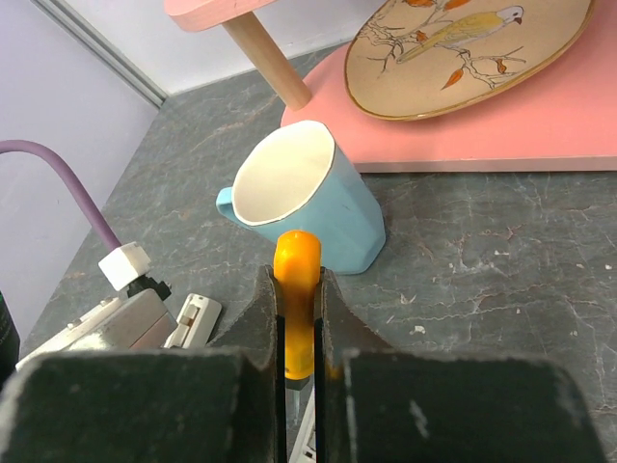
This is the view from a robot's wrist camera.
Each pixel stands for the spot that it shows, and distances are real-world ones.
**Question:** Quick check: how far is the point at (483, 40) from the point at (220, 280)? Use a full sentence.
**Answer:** From the point at (483, 40) to the point at (220, 280) it is 32.8 cm.

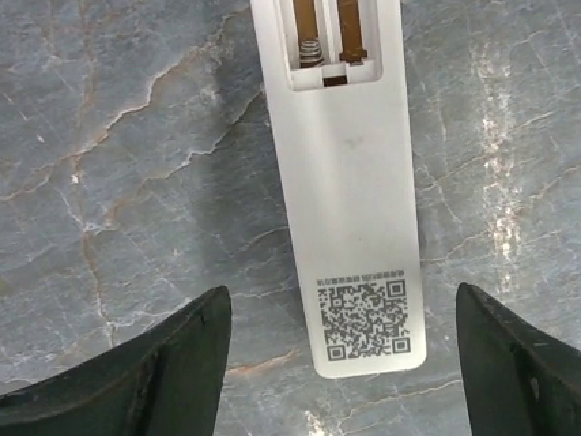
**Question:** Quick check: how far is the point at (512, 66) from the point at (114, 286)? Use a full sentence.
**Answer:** From the point at (512, 66) to the point at (114, 286) it is 14.1 cm.

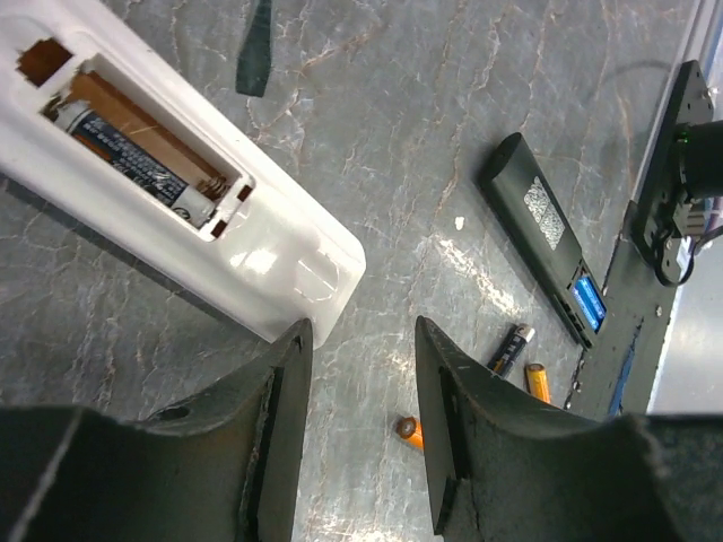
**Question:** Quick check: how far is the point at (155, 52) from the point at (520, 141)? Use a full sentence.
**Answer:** From the point at (155, 52) to the point at (520, 141) it is 17.2 cm.

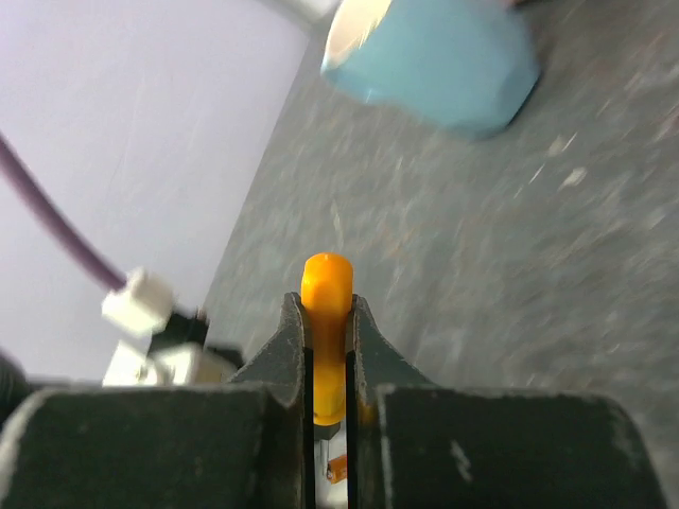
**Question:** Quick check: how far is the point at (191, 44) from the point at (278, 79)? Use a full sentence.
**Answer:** From the point at (191, 44) to the point at (278, 79) it is 16.6 cm.

